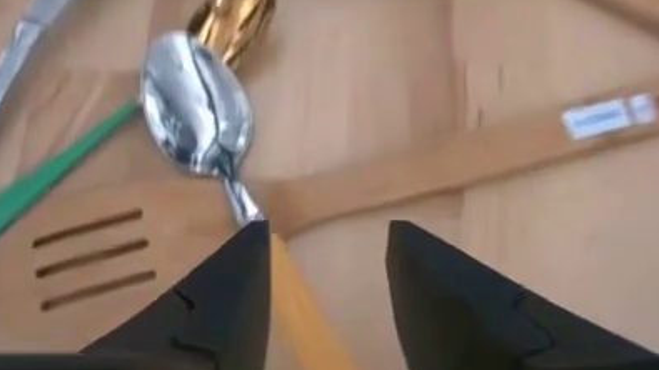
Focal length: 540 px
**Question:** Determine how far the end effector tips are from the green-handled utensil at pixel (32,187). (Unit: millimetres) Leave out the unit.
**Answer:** 163

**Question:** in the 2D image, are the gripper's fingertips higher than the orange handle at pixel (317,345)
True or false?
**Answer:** true

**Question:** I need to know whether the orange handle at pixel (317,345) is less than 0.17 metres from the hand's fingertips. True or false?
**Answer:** true

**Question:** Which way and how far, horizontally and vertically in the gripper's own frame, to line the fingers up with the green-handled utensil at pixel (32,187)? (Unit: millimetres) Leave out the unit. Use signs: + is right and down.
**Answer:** -116, 38

